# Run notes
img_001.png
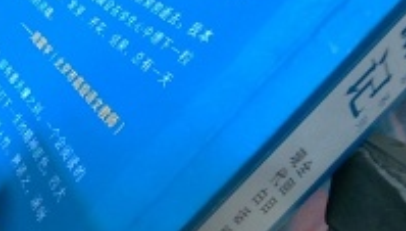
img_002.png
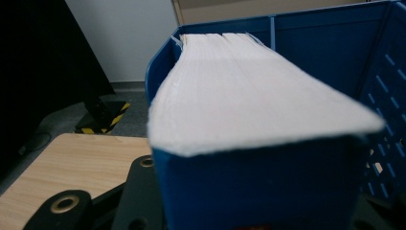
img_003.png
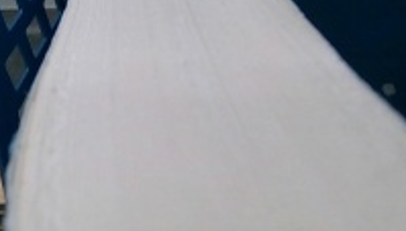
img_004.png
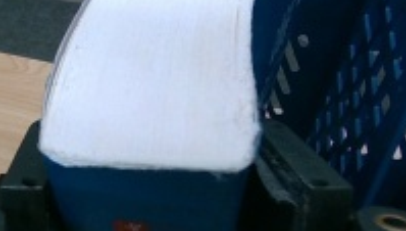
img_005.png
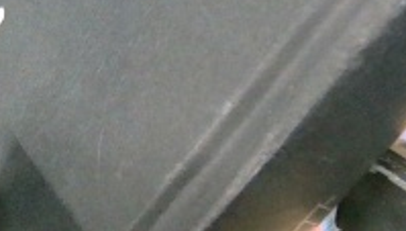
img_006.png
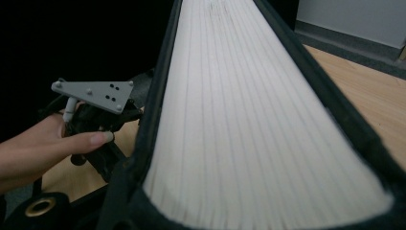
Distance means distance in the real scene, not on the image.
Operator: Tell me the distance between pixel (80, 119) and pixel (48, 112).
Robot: 5.1 cm
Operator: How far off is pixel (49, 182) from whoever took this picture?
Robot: 35.0 cm
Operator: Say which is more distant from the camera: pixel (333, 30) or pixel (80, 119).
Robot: pixel (333, 30)
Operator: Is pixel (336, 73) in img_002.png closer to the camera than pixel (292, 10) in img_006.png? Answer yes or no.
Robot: yes
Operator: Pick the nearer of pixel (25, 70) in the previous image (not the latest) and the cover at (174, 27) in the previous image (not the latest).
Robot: the cover at (174, 27) in the previous image (not the latest)
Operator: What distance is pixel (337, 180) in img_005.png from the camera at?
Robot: 6.2 cm
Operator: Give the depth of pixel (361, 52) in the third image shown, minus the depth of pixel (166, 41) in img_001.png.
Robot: 13.7 cm
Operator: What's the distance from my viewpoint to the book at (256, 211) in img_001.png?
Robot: 7.0 cm
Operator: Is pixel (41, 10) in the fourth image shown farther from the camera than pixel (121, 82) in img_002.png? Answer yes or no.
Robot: no
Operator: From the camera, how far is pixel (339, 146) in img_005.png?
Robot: 5.9 cm
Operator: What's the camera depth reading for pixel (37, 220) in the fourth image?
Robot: 6.9 cm
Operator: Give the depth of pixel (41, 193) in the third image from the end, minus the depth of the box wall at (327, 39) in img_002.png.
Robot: -10.5 cm
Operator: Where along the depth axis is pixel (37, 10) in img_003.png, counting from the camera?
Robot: 15.4 cm
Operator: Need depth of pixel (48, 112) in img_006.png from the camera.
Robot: 26.3 cm
